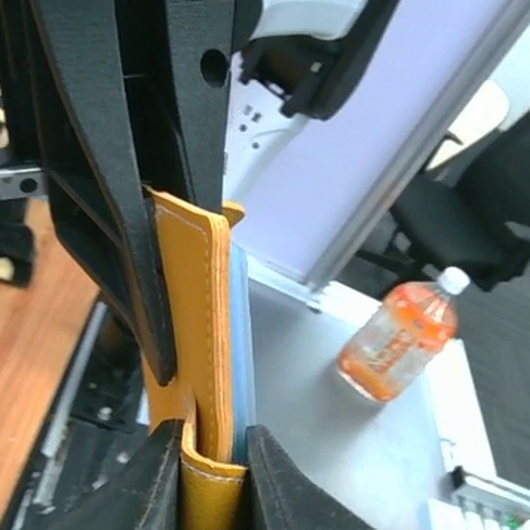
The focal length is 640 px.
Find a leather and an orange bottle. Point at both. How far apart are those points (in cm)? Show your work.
Leather: at (193, 230), depth ≈ 13.3 cm
Orange bottle: at (407, 330), depth ≈ 79.0 cm
Difference across the image ≈ 24.0 cm
Depth difference = 79.0 - 13.3 = 65.7 cm
Straight-line distance = √(difference across the image² + depth difference²) = √(24.0² + 65.7²) = 69.9 cm
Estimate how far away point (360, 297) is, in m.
1.04
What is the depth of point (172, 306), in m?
0.16
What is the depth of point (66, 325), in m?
0.72
